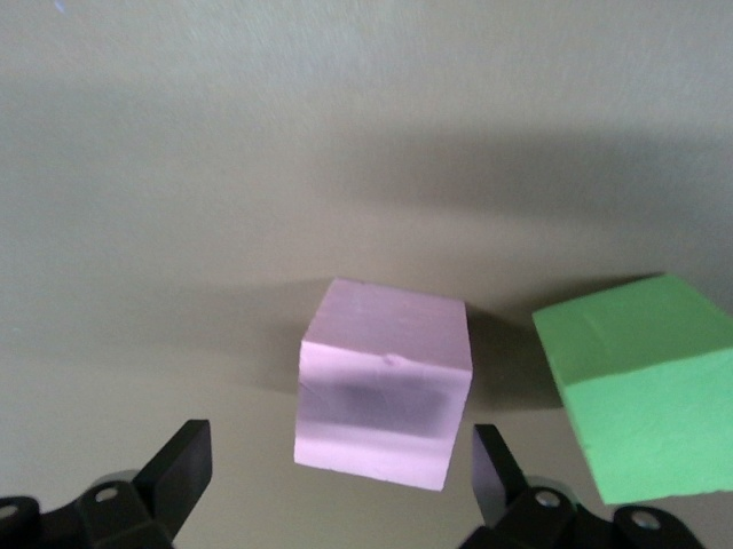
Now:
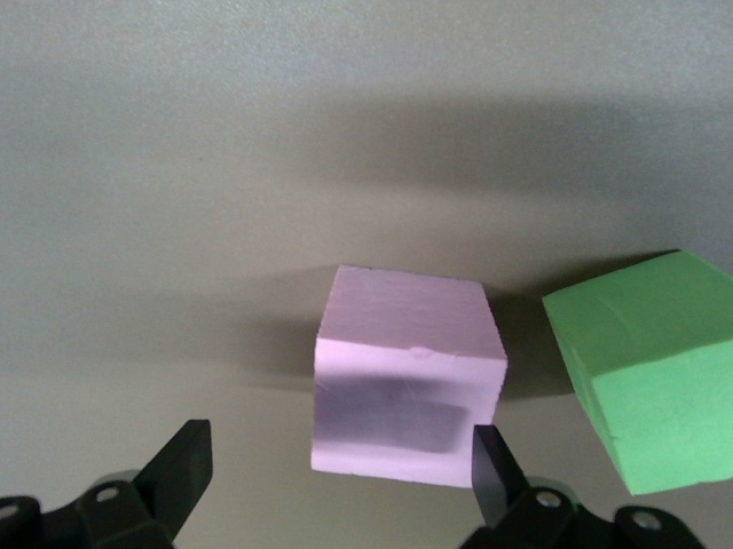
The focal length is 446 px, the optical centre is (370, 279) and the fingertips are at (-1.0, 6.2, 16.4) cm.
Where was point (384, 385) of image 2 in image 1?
[361, 388]
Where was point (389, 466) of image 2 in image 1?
[365, 464]
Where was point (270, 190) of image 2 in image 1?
[284, 202]
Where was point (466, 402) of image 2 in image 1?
[434, 408]
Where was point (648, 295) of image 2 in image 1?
[628, 314]
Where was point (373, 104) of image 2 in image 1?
[379, 129]
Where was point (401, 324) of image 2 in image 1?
[380, 333]
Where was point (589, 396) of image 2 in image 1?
[567, 405]
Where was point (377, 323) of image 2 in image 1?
[358, 331]
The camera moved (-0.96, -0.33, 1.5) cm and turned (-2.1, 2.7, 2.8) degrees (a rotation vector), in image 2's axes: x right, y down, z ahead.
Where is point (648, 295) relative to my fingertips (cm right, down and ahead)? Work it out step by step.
Same point in image 1: (628, 314)
Lens distortion: small
Corrected for the turn = (628, 314) rotated by (2.1, -2.7, -2.8) degrees = (601, 285)
Parallax in x = 601 - 648 = -47 px
Pixels from centre = 601 - 370 = 231 px
Depth = (focal length · move right - pixels from centre · move ahead) / parallax = (446 · (-0.96) - 231 · 1.5) / (-47) = (-428.16 - 346.5) / (-47) = -774.66 / (-47) = 16.5 cm
Right of the camera = (x - centre x) · depth / focal length = (648 - 370) · 16.5 / 446 = 10.3 cm
Down from the camera = (y - centre y) · depth / focal length = (295 - 279) · 16.5 / 446 = 0.6 cm
Offset = (right, down, depth) - fingertips = (10.3, 0.6, 16.5) - (-1.0, 6.2, 16.4) = (11.3, -5.6, 0.1) cm
Would the fingertips close on that exact spot? no
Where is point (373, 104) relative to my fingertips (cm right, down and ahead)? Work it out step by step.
Same point in image 1: (379, 129)
Lens distortion: small
Corrected for the turn = (379, 129) rotated by (2.1, -2.7, -2.8) degrees = (350, 111)
Parallax in x = 350 - 373 = -23 px
Pixels from centre = 350 - 370 = -20 px
Depth = (focal length · move right - pixels from centre · move ahead) / parallax = (446 · (-0.96) - (-20) · 1.5) / (-23) = (-428.16 - (-30)) / (-23) = -398.16 / (-23) = 17.3 cm
Right of the camera = (x - centre x) · depth / focal length = (373 - 370) · 17.3 / 446 = 0.1 cm
Down from the camera = (y - centre y) · depth / focal length = (104 - 279) · 17.3 / 446 = -6.8 cm
Offset = (right, down, depth) - fingertips = (0.1, -6.8, 17.3) - (-1.0, 6.2, 16.4) = (1.1, -13.0, 0.9) cm
Would the fingertips close on that exact spot? no
